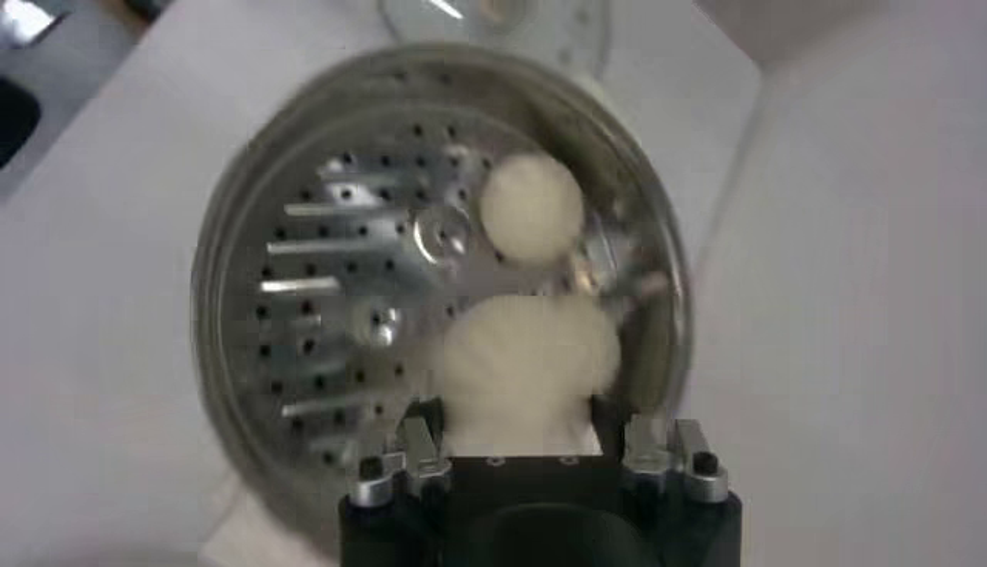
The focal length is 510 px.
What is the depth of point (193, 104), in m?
0.422
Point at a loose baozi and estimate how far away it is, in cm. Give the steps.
Position in the image: (532, 208)
Edges: (531, 153), (531, 264)
Apparent size = 264 - 153 = 111 px
Actual size ≈ 7.7 cm
Distance = focal length * actual size / apparent size = 510 * 7.7 / 111 = 35.4 cm
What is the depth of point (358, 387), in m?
0.321
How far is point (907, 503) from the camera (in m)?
0.358
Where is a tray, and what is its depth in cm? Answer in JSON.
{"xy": [332, 291], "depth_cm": 31.6}
